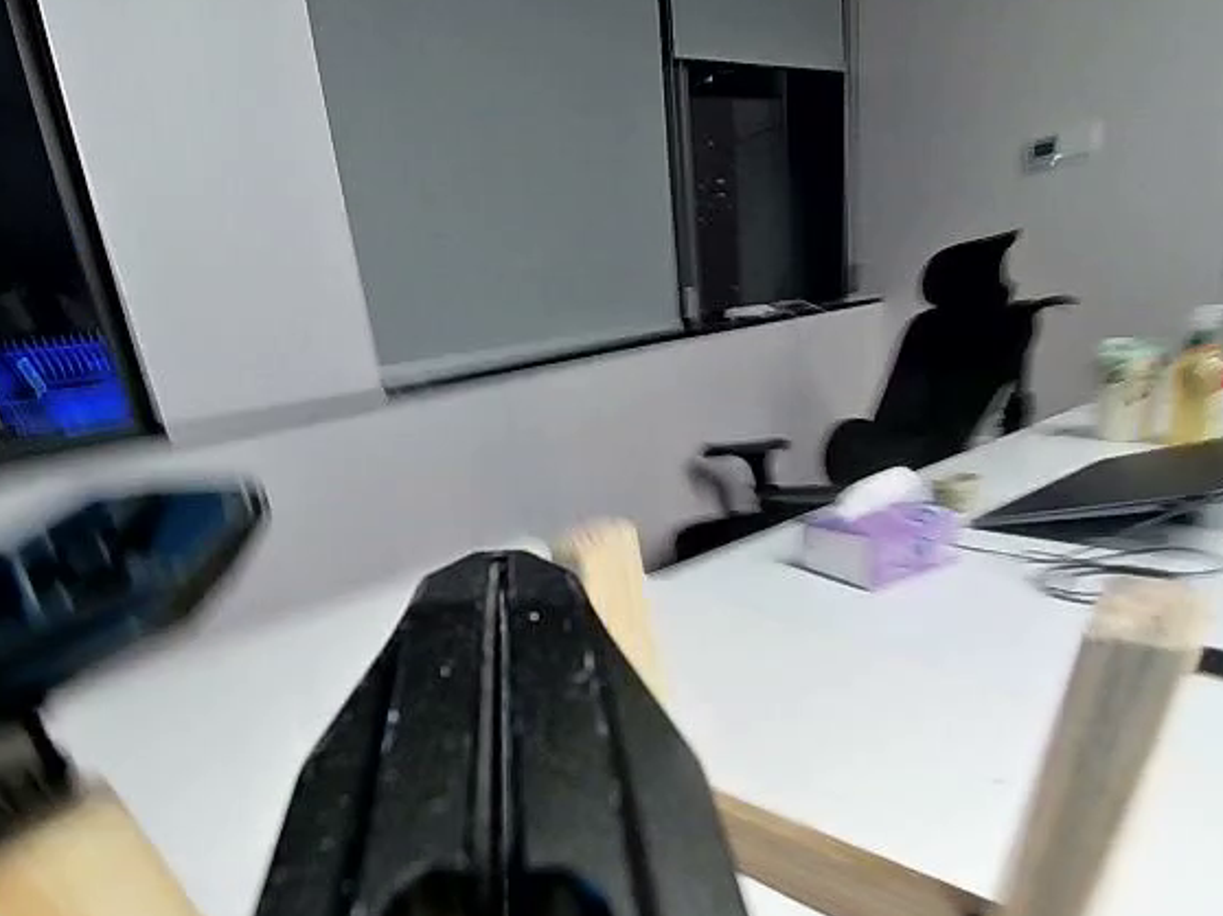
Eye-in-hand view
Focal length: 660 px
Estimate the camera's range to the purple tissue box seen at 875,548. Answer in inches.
26 in.
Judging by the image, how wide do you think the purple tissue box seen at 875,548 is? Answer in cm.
7 cm.
